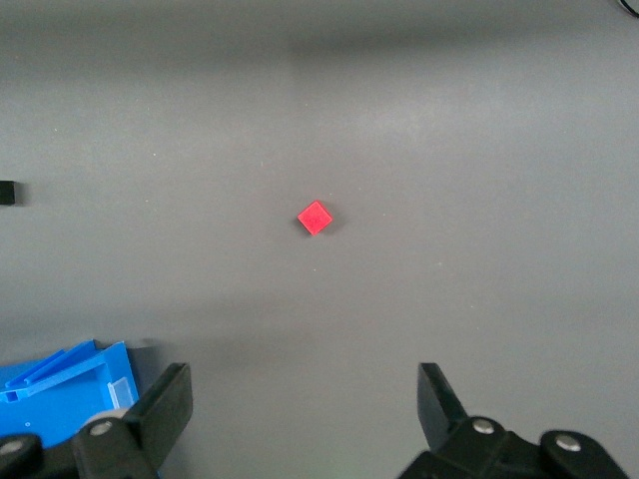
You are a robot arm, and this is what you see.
the surface at x=390, y=395 depth (from camera): 62.1 cm
the surface at x=411, y=456 z distance from camera: 63.4 cm
the surface at x=222, y=303 range from camera: 60.1 cm
the surface at x=279, y=236 distance from viewpoint: 58.5 cm
the surface at x=318, y=216 distance from viewpoint: 56.9 cm
distance from the surface at x=318, y=216 to the surface at x=109, y=149: 32.5 cm
